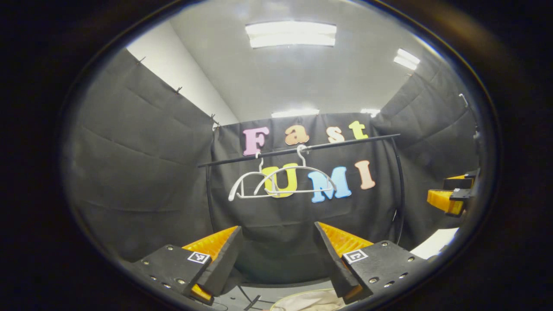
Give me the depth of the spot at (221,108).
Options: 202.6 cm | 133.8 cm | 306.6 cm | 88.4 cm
202.6 cm
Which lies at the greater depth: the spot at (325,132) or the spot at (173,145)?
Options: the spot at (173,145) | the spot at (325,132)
the spot at (325,132)
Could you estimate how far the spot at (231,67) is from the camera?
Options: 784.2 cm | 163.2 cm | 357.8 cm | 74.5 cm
163.2 cm
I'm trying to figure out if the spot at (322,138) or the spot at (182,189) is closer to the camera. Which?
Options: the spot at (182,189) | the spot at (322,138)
the spot at (182,189)
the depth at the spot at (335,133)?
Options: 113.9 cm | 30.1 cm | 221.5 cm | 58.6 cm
113.9 cm
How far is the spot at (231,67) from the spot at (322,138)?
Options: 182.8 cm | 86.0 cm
182.8 cm
